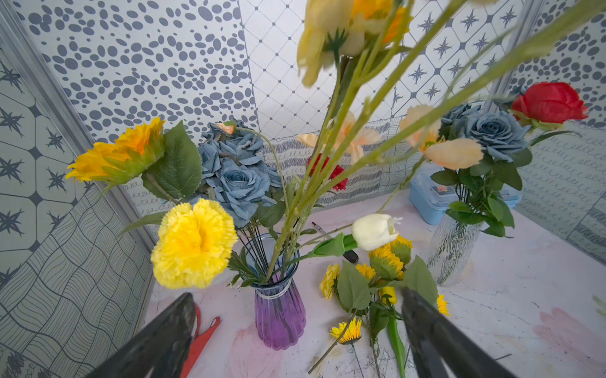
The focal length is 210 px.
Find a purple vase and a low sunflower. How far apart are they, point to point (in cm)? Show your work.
Purple vase: at (278, 303), depth ~ 36.2 cm
Low sunflower: at (114, 163), depth ~ 19.8 cm
Offset across the image ~ 25.0 cm
Depth offset = 36.2 - 19.8 = 16.4 cm
Straight-line distance = sqrt(offset across the image**2 + depth offset**2) = sqrt(25.0**2 + 16.4**2) = 29.9 cm
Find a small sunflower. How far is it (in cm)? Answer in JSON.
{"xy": [352, 336], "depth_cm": 40.8}
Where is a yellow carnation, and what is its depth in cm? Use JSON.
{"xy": [333, 269], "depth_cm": 49.2}
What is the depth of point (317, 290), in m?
0.524
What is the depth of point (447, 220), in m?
0.450
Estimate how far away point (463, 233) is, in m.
0.427
